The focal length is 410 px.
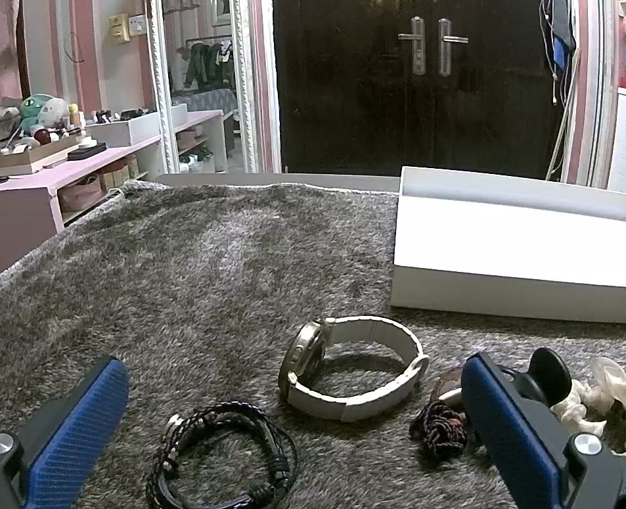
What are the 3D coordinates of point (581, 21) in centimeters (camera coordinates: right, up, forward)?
(127.6, 107.2, 135.3)

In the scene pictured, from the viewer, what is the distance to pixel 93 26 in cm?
144.8

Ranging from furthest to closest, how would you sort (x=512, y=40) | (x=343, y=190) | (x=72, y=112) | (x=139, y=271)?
1. (x=512, y=40)
2. (x=72, y=112)
3. (x=343, y=190)
4. (x=139, y=271)

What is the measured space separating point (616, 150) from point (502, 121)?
1.910 ft

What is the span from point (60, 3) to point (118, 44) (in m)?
0.453

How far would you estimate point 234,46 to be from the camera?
1.431m

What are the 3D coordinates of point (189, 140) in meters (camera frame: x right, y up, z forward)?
(-0.680, 0.633, 2.115)

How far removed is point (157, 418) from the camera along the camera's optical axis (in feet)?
0.633

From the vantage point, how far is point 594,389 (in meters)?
0.181

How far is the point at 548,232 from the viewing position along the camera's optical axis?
38.7cm

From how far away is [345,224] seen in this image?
408 mm

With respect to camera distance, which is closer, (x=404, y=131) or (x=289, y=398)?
(x=289, y=398)

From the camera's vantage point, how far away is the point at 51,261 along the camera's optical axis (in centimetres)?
34.1

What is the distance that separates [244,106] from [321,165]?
21.81 inches

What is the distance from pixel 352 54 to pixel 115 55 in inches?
42.54

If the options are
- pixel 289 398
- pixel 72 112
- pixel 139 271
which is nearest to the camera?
pixel 289 398

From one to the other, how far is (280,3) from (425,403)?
6.209ft

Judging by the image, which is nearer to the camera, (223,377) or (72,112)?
(223,377)

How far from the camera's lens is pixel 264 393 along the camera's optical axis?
21.2 centimetres

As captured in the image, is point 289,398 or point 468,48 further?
point 468,48

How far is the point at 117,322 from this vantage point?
264 millimetres

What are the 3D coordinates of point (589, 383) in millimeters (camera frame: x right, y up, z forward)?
(172, -80, 200)

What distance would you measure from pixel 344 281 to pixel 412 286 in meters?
0.061
